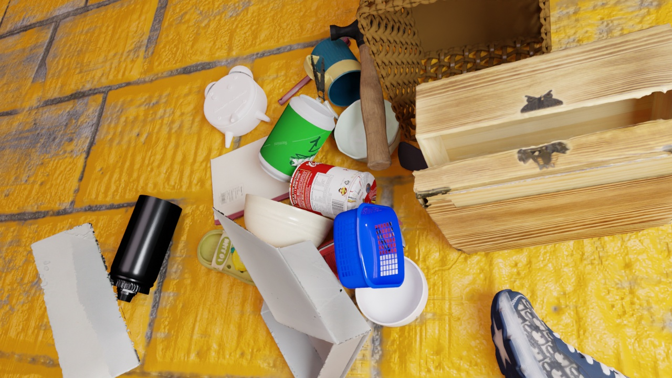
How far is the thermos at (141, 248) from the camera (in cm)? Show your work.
Opposite edges: (161, 198), (122, 300)
True size across the view ≈ 21.1 cm
Apparent size = √((161 − 122)² + (300 − 198)²) = 109 px
Focal length ≈ 480 px
Depth = focal length × true size ÷ apparent size = 480 × 21.1 ÷ 109 = 92.9 cm
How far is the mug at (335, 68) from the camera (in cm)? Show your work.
Opposite edges: (315, 46), (359, 99)
True size across the view ≈ 12.6 cm
Apparent size = √((359 − 315)² + (99 − 46)²) = 69 px
Depth = focal length × true size ÷ apparent size = 480 × 12.6 ÷ 69 = 87.7 cm
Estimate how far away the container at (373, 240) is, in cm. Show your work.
Opposite edges: (370, 203), (370, 288)
True size across the view ≈ 11.8 cm
Apparent size = 288 − 203 = 85 px
Depth = focal length × true size ÷ apparent size = 480 × 11.8 ÷ 85 = 66.6 cm
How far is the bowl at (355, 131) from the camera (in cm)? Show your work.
Opposite edges: (333, 134), (400, 134)
True size across the view ≈ 11.4 cm
Apparent size = 400 − 333 = 67 px
Depth = focal length × true size ÷ apparent size = 480 × 11.4 ÷ 67 = 81.7 cm
